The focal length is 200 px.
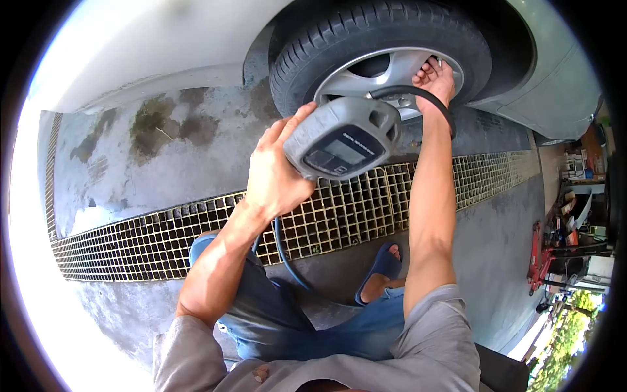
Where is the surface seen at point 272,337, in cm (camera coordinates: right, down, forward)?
(-8.6, 27.8, 33.4)

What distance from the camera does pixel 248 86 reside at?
64.6 cm

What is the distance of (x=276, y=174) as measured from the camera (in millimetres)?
228

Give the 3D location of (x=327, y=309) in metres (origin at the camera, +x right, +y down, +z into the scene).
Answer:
(0.050, 0.426, 0.709)

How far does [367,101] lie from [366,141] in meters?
0.043

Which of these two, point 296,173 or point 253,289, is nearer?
point 296,173

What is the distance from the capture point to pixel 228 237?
9.59 inches

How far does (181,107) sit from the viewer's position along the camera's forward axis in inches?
23.43

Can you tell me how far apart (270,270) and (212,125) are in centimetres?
57.1

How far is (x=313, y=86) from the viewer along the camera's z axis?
1.150 feet

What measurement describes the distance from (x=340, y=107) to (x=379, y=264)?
2.318 ft

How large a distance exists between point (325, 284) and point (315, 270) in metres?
0.070

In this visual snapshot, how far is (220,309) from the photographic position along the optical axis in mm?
259

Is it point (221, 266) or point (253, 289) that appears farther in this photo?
point (253, 289)

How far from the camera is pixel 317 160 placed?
20.6 cm

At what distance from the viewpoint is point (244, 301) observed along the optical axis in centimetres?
32.2

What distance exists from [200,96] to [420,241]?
85.9cm

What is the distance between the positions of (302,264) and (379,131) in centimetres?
61.2

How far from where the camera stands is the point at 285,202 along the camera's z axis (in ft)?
0.800

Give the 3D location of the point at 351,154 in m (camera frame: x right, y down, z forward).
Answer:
(0.038, -0.049, 0.201)
